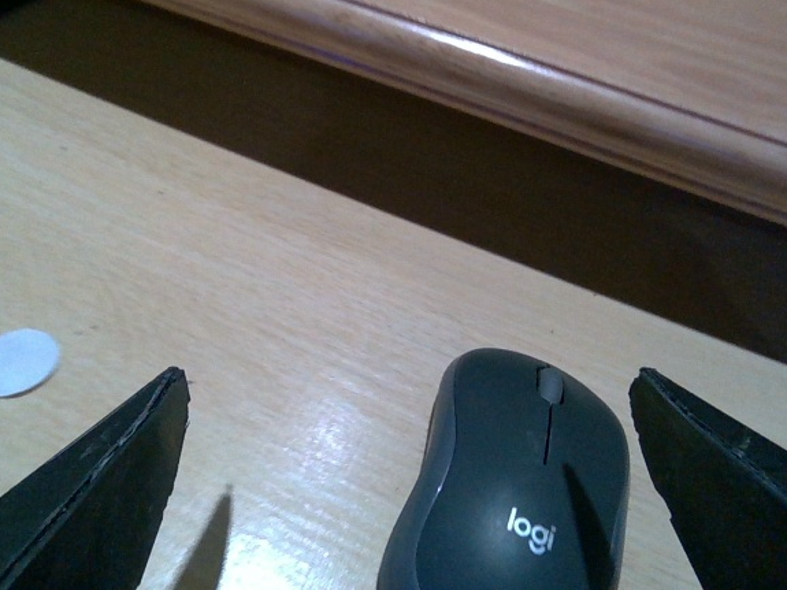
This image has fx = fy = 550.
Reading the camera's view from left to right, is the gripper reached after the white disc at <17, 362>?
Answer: yes
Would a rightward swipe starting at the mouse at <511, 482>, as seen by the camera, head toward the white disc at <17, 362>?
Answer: no
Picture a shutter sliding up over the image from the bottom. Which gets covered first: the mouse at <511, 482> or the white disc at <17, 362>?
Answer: the mouse
